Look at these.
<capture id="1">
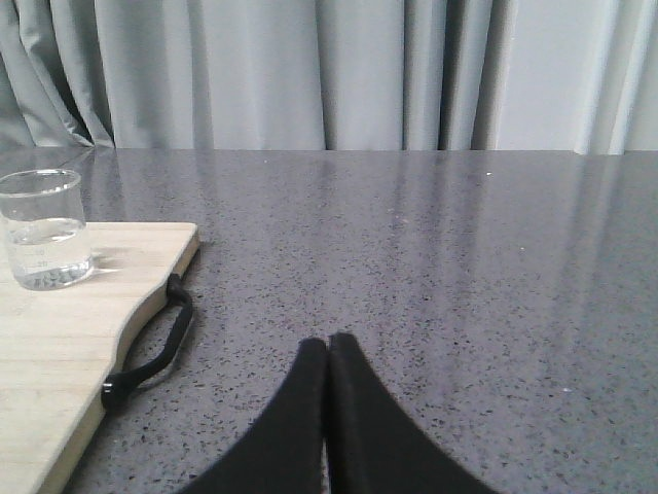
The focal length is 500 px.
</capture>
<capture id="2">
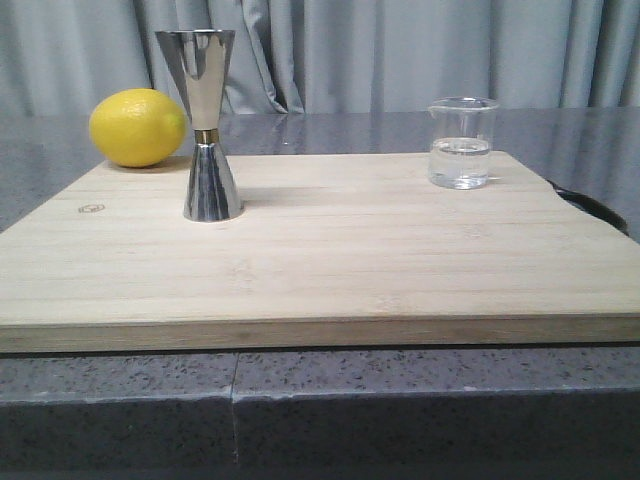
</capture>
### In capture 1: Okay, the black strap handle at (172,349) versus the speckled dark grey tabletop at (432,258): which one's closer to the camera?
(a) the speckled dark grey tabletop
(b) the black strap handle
(b) the black strap handle

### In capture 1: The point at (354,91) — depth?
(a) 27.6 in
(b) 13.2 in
(a) 27.6 in

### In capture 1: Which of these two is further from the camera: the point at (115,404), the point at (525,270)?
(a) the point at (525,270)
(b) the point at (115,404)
(a) the point at (525,270)

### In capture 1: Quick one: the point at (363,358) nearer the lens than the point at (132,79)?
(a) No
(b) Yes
(b) Yes

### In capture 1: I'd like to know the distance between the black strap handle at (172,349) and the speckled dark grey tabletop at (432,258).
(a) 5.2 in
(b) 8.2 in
(b) 8.2 in

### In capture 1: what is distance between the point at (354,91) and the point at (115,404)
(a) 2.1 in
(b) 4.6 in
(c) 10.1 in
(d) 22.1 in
(d) 22.1 in

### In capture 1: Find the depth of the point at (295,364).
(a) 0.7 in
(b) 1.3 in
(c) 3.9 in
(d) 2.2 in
(c) 3.9 in

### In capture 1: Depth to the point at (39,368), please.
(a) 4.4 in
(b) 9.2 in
(b) 9.2 in

